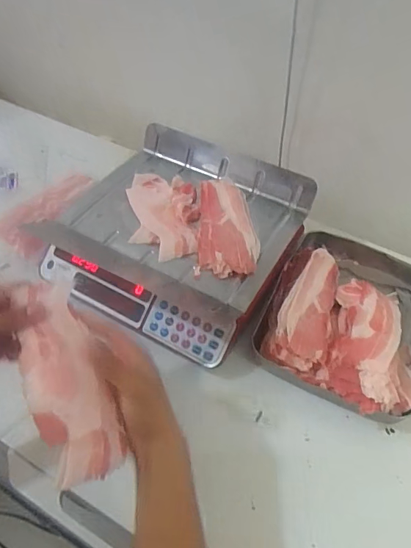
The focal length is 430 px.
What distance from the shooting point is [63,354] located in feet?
1.41

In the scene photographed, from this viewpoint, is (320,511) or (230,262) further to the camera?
(230,262)

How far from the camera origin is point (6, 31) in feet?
3.18

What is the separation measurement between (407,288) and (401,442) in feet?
0.90

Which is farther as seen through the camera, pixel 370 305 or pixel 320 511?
pixel 370 305

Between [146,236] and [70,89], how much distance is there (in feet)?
1.90

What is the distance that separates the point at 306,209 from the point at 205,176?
19.7 centimetres

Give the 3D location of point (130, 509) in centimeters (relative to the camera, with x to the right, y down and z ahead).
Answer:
(-9.2, 28.7, 52.4)

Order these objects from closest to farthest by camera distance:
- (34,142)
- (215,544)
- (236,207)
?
(215,544)
(236,207)
(34,142)

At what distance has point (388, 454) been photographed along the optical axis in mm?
587

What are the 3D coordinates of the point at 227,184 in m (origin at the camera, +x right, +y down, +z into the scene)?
(0.039, -0.156, 0.744)

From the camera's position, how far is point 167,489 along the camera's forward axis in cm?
40.1

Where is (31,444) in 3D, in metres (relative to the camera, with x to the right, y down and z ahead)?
(-0.231, 0.227, 0.570)

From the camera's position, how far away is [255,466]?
0.57 meters

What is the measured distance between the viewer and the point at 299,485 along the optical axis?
55.3cm

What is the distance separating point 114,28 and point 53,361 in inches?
29.65

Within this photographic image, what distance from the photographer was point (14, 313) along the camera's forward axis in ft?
1.47

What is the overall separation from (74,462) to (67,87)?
36.74 inches

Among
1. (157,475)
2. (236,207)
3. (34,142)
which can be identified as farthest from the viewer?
(34,142)

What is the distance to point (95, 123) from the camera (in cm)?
110.4

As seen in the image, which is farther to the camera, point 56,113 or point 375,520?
point 56,113

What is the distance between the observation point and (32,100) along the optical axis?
3.568ft

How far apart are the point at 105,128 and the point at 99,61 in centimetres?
17.4
